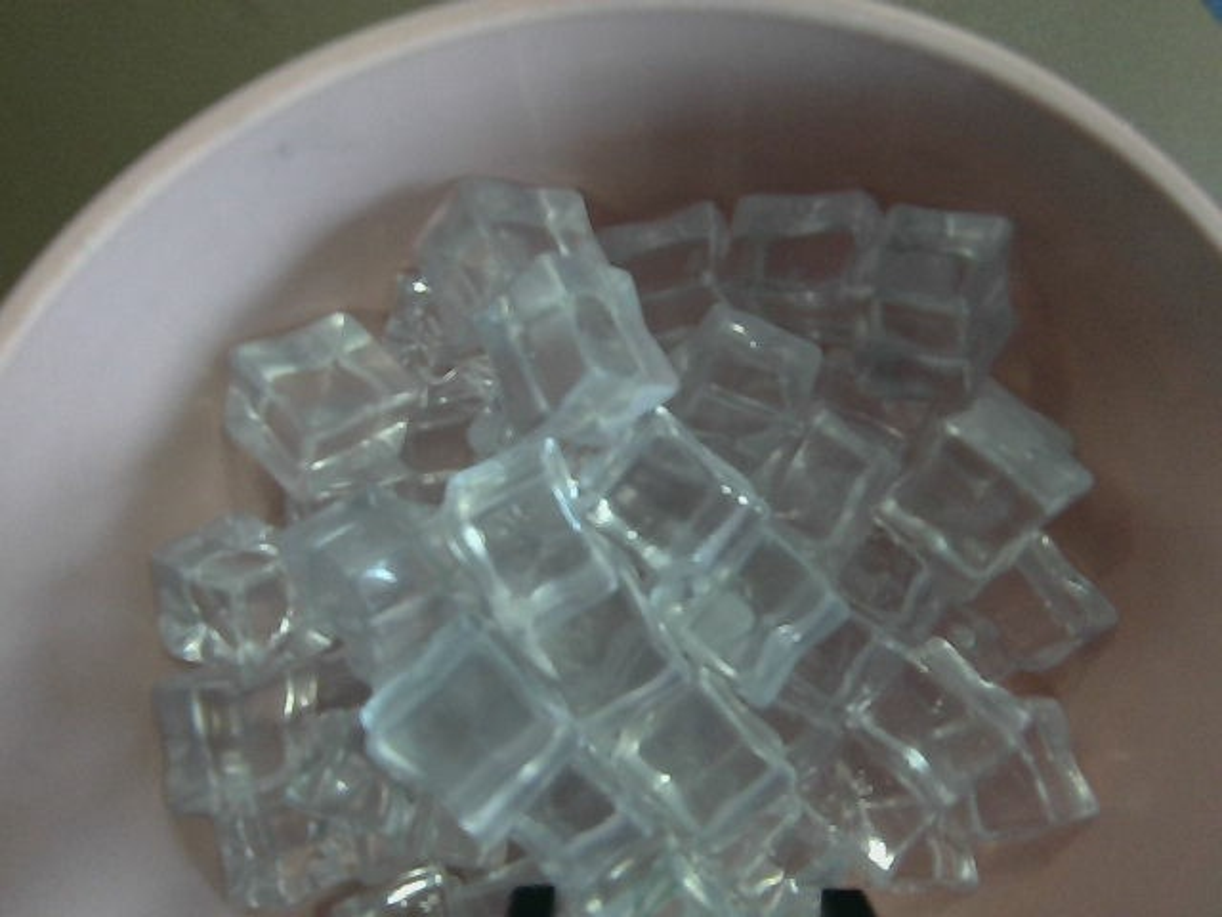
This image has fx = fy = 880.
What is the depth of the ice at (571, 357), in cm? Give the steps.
Physical size: about 2.9 cm
Opposite edges: (531, 267), (609, 439)
Apparent size = sqrt((609 - 531)^2 + (439 - 267)^2) = 189 px
Distance = focal length * physical size / apparent size = 880 * 2.9 / 189 = 13.5 cm
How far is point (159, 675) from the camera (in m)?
0.155
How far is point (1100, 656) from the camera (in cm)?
16.5
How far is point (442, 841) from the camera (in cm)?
16.1
